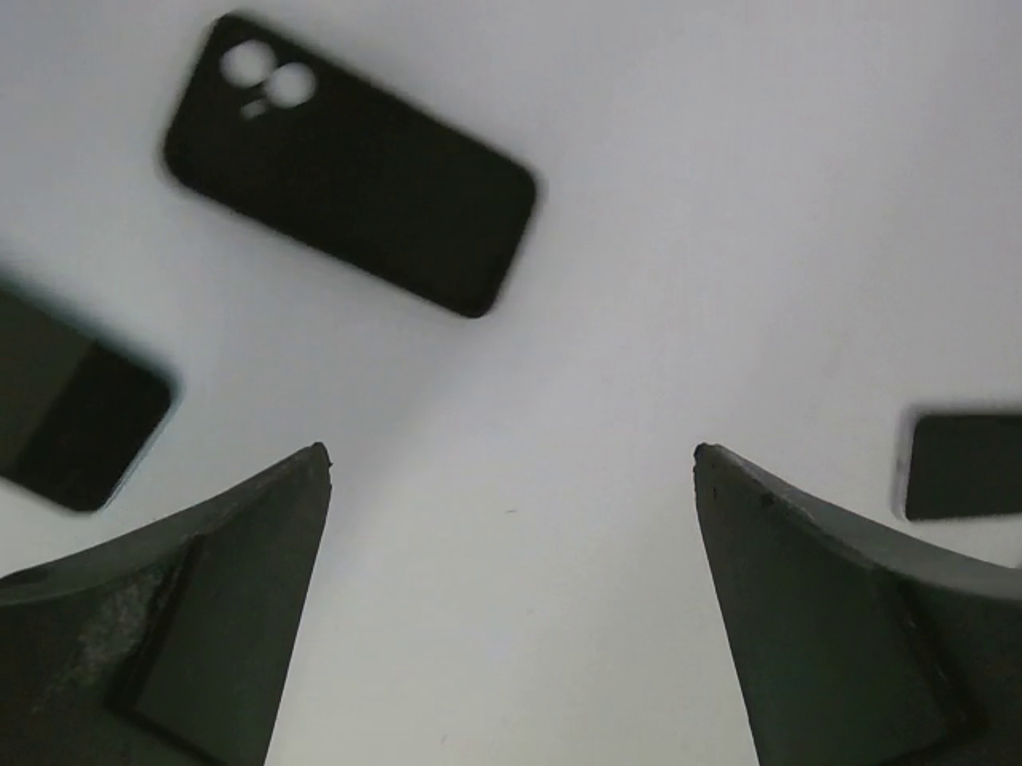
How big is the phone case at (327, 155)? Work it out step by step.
Physical size ≈ 15.0 cm
Edges: (186, 87), (517, 247)
Size in the image = √((517 − 186)² + (247 − 87)²) = 368 px
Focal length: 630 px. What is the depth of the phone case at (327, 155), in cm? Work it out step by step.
Depth = focal length × physical size / size in the image = 630 × 15.0 / 368 = 25.7 cm
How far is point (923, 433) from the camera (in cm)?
37.5
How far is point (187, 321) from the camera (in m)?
0.262
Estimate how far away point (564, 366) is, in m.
0.311
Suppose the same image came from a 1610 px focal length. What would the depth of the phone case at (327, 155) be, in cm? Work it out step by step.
Depth = focal length × physical size / size in the image = 1610 × 15.0 / 368 = 65.6 cm
